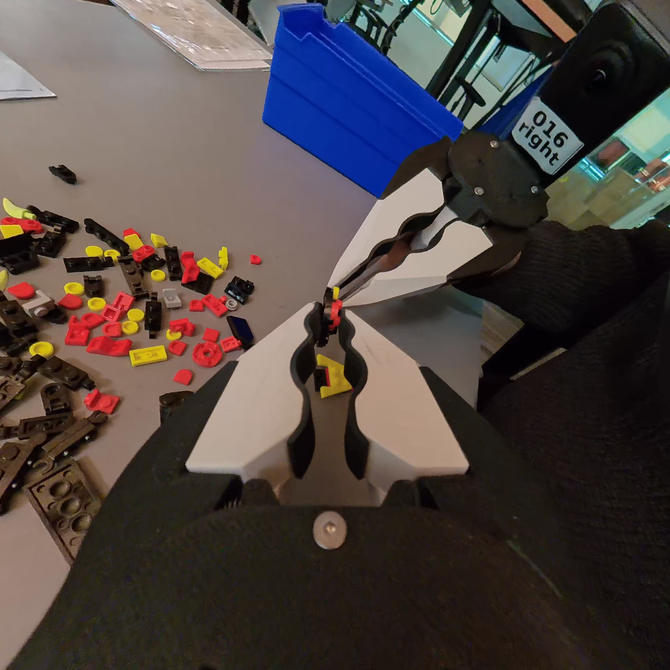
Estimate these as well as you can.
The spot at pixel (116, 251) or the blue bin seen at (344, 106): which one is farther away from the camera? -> blue bin seen at (344, 106)
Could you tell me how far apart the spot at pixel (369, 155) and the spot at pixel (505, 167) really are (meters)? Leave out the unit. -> 0.229
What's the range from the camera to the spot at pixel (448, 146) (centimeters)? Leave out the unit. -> 18.4
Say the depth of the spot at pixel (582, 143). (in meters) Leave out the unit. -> 0.153
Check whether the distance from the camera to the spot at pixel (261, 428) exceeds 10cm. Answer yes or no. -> no
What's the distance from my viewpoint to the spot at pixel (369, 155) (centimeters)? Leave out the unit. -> 36.5
